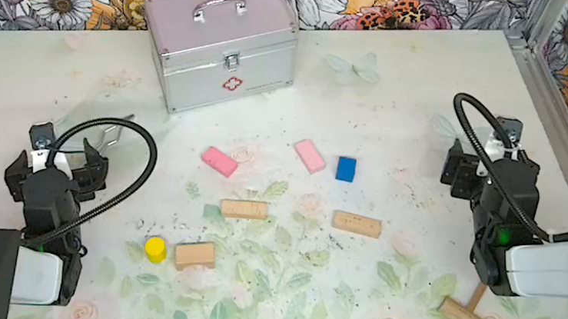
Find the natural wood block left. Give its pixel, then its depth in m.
(231, 207), 0.967 m
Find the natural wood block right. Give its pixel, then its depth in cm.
(369, 226), 94.7 cm
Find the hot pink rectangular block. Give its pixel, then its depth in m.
(215, 159), 1.031 m
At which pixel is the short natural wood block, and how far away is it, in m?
(199, 254), 0.902 m
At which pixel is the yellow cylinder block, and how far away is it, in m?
(155, 250), 0.905 m
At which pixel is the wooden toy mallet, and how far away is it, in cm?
(463, 317), 84.3 cm
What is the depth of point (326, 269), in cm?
91.2
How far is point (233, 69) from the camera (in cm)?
105.1
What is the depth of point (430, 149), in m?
1.06
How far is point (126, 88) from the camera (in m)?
1.14
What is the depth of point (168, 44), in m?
1.00
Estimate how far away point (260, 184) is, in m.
1.01
